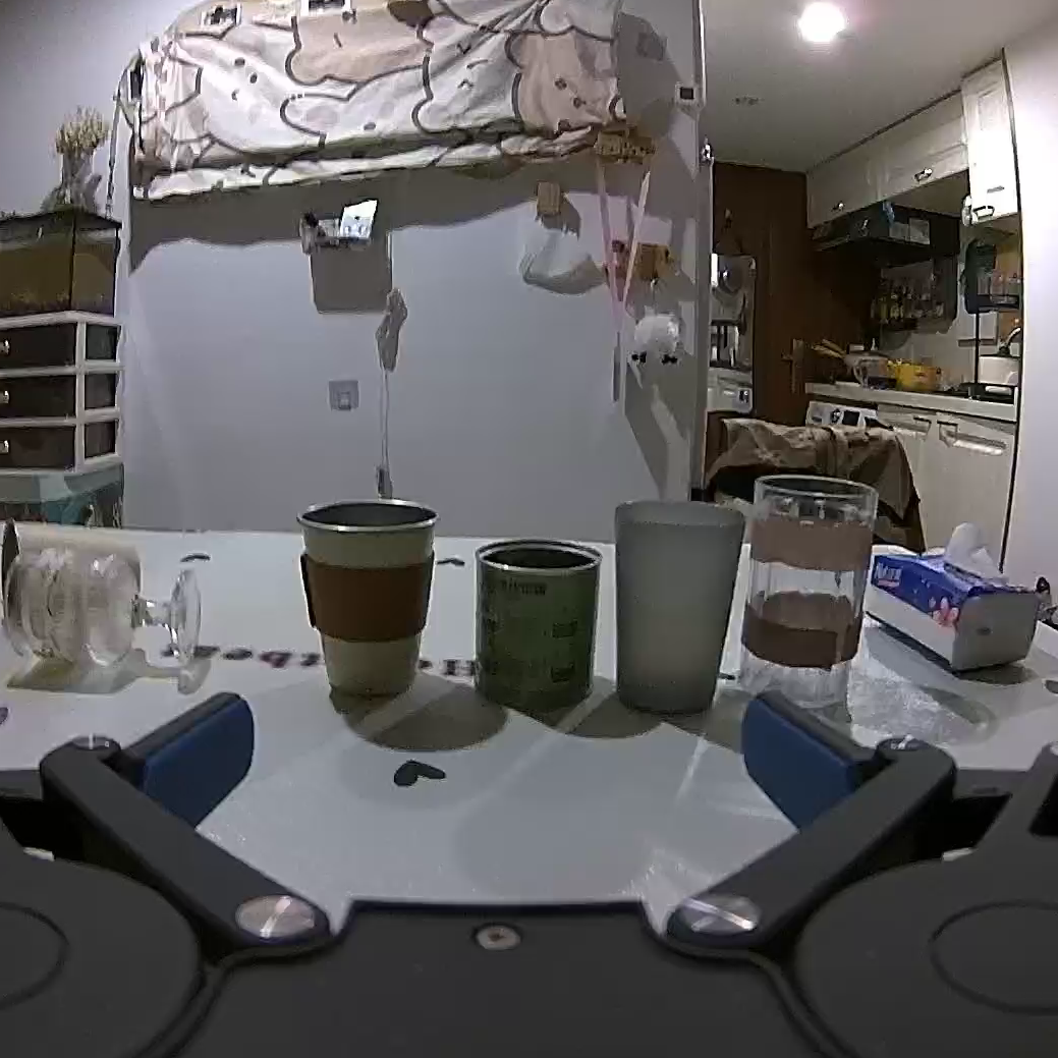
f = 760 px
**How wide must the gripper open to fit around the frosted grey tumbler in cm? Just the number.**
6.4

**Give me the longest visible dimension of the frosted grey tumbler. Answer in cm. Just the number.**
12.3

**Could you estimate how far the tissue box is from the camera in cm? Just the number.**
43.9

